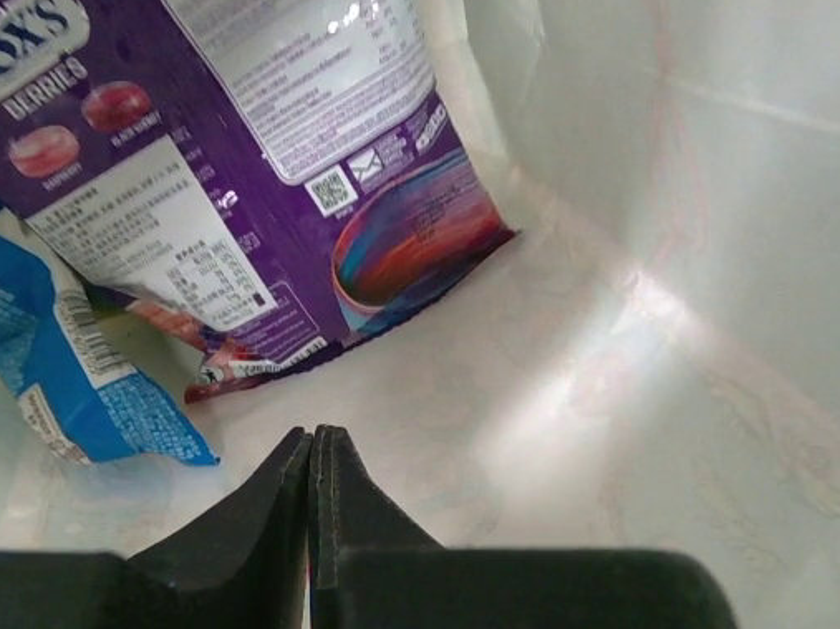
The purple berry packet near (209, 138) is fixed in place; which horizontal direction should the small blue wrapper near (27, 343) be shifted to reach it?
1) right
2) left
1
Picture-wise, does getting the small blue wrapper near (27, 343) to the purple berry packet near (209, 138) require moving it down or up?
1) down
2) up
2
